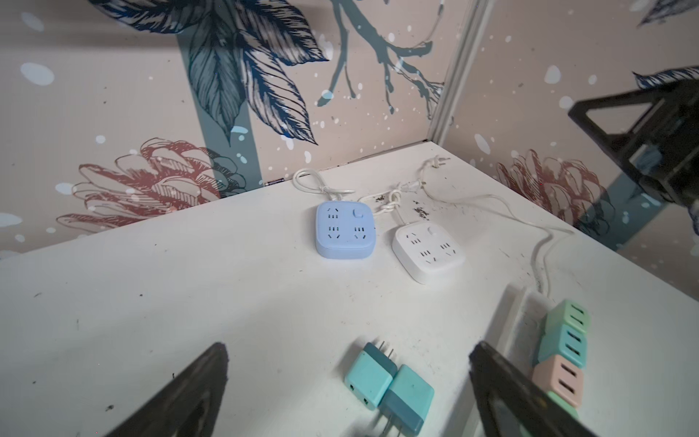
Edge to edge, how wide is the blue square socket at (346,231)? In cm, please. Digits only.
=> 9.8
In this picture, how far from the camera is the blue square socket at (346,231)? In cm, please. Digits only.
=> 40.0
